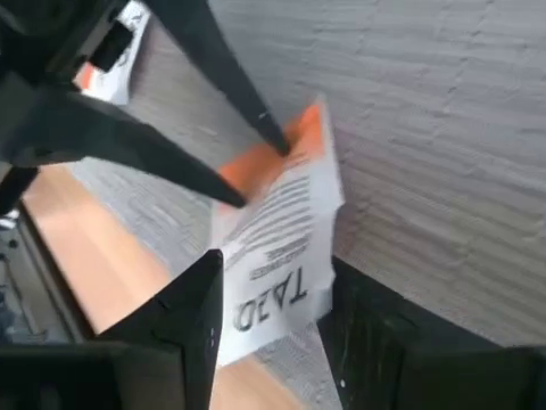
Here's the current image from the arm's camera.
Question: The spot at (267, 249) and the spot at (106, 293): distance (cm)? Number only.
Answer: 14.1

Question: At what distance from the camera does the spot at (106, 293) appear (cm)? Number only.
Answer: 21.8

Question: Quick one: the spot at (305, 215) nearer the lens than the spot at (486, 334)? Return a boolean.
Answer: False

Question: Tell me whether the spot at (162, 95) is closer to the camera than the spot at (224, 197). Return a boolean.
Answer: False

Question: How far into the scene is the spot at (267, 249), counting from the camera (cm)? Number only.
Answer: 12.6

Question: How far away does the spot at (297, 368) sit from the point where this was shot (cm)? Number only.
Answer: 12.2

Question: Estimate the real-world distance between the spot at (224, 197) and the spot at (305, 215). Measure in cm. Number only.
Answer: 3.5

